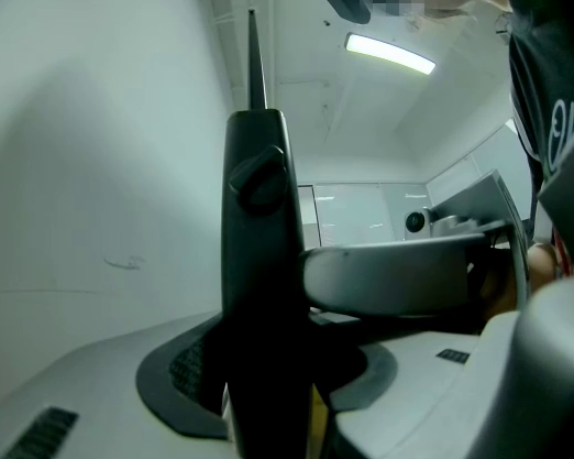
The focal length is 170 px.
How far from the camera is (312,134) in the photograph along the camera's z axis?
284.3 centimetres

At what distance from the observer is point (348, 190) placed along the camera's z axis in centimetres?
268.8

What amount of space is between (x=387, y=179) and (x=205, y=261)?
320.8 centimetres

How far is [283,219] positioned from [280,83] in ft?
8.863

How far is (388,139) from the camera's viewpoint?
9.833 feet

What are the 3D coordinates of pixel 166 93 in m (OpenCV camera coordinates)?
(-0.507, -0.606, 0.483)

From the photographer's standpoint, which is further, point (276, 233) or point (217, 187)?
point (217, 187)

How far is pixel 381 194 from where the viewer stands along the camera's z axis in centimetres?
273.2

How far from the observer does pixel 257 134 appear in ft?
0.328

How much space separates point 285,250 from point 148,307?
1.767 feet

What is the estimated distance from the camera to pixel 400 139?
3.037 meters

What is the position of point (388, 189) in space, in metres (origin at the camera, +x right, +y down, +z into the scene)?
(1.839, -0.698, 2.762)

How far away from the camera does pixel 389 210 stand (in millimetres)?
2690

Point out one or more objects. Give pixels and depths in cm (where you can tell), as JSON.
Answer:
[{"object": "black frame post", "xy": [263, 277], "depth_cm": 8.9}, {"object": "black knob", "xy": [256, 173]}]

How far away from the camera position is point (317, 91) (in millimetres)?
2081

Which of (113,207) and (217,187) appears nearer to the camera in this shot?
(113,207)

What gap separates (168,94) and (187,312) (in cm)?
97.9
